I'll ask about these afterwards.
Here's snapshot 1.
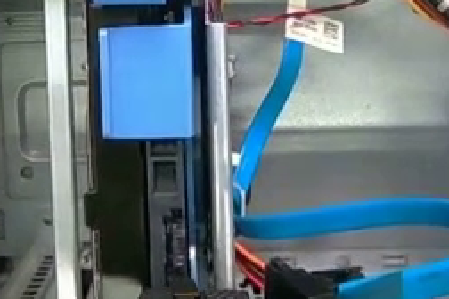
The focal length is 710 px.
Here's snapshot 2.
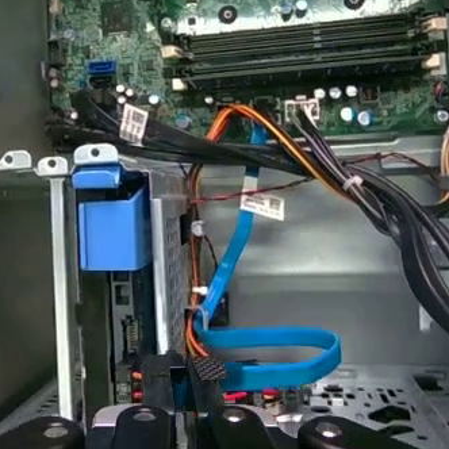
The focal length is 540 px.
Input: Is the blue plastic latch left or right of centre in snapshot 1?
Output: left
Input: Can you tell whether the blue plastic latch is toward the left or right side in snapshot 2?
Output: left
